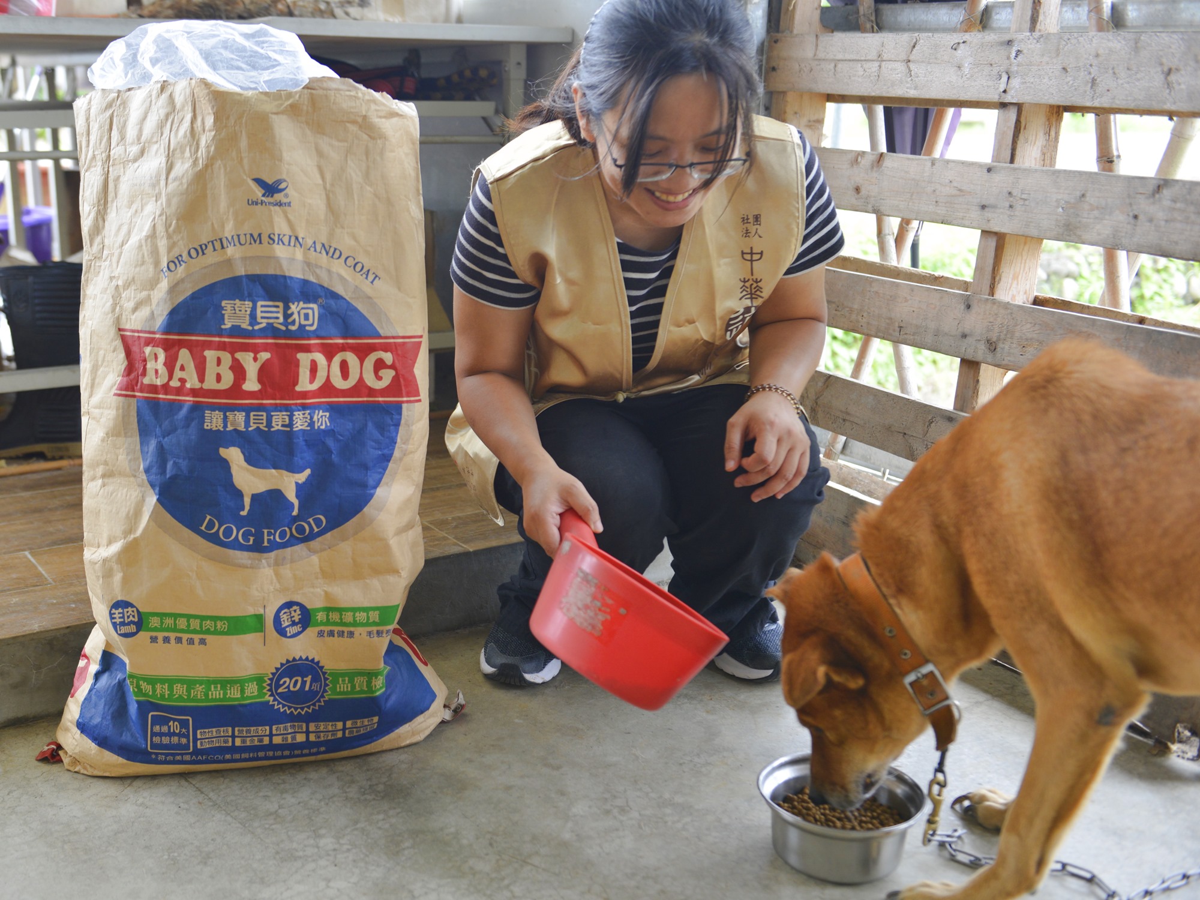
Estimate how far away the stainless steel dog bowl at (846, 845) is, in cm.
150.5
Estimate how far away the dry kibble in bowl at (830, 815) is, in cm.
156.2
